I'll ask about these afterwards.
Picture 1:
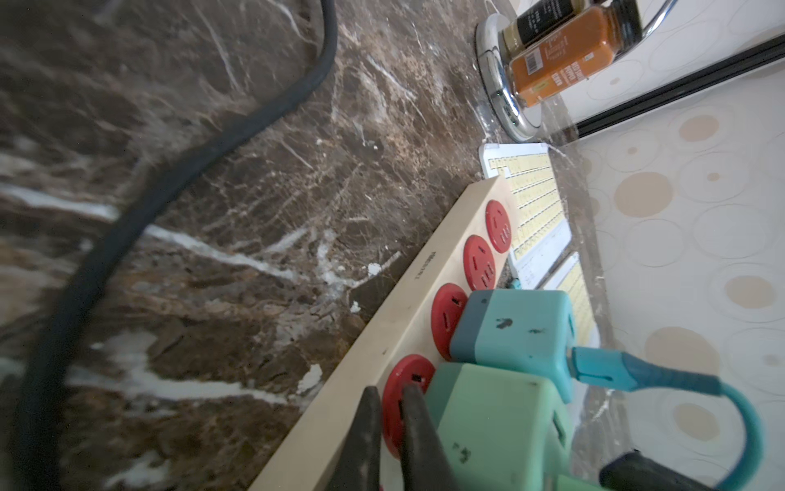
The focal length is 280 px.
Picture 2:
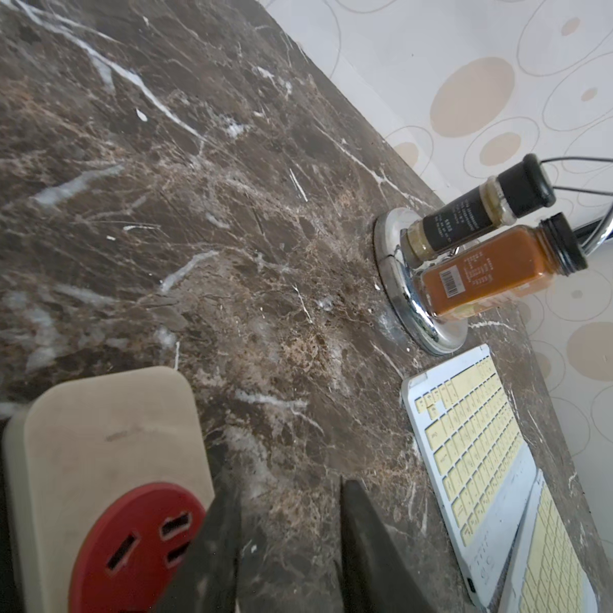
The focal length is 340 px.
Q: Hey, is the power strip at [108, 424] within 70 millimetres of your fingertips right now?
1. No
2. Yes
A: 2.
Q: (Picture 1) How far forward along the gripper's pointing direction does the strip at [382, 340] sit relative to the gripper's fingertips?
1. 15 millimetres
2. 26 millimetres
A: 2.
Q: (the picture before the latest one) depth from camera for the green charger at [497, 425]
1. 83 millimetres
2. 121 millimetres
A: 1.
